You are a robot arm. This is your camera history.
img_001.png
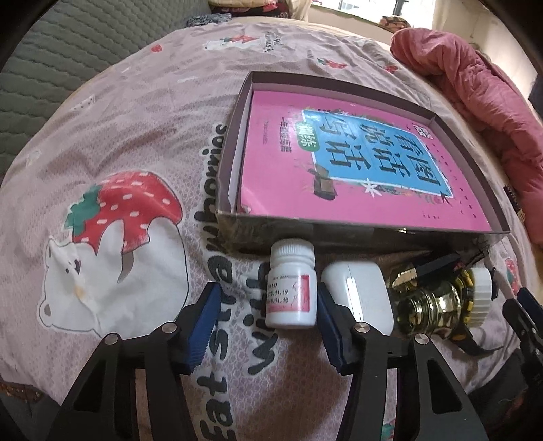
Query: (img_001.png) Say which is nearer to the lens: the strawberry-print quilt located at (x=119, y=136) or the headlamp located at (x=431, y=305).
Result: The headlamp.
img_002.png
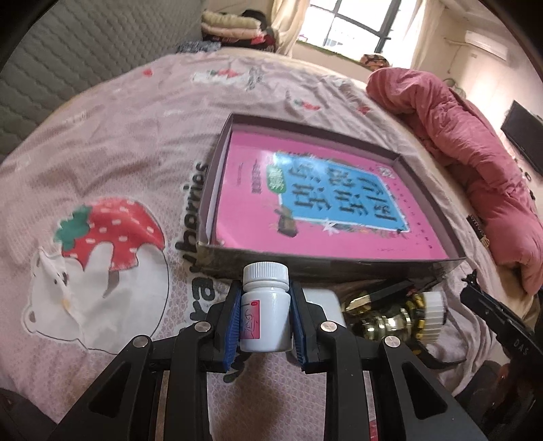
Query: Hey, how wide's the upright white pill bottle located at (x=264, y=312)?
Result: About 0.025 m across.
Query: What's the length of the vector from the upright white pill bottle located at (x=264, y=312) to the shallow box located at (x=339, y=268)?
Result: roughly 0.074 m
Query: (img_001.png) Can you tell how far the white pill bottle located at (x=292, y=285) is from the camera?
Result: 0.100 m.
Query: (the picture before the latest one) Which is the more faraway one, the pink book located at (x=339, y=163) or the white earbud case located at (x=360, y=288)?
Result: It would be the pink book.
